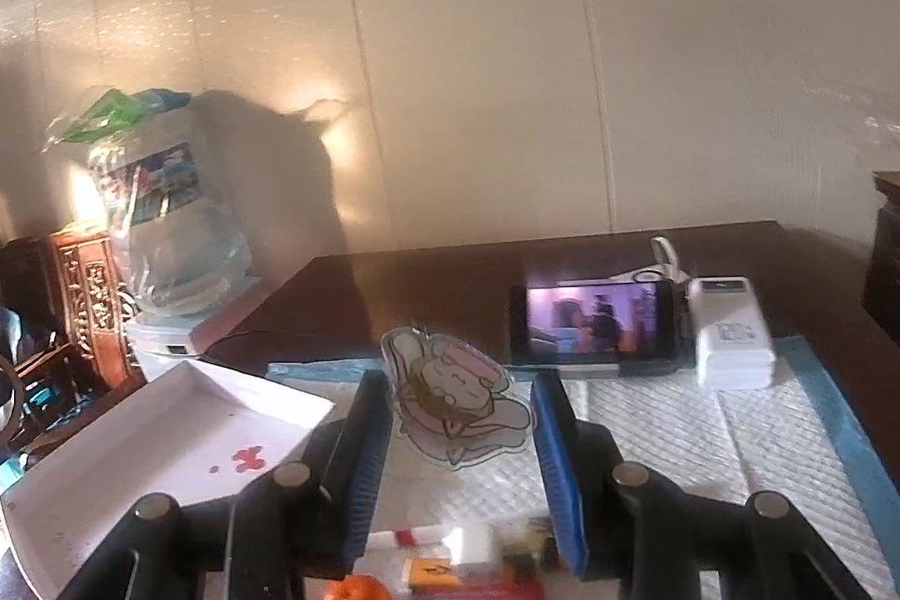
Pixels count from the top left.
- Which side of the phone, right or left from the camera's view, is farther from the white power bank for a hand to reach in?
- left
- From the camera's view, which of left or right makes the statement 'the white power bank lies to the ___ of the phone' untrue?
- left
